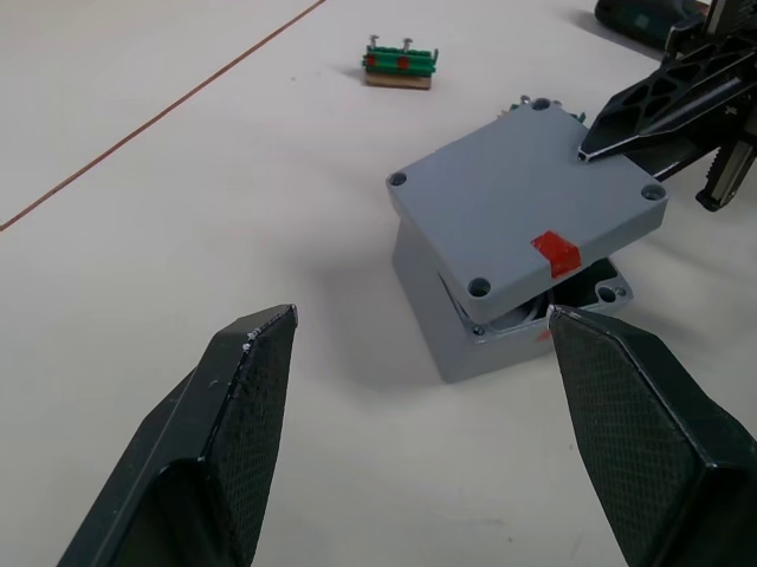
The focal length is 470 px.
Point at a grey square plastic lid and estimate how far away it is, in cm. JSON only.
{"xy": [511, 183], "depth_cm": 16.3}
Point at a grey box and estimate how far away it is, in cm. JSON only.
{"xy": [468, 349], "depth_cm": 17.2}
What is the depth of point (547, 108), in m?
0.182
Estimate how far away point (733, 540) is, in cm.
5.4
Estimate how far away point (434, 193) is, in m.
0.170
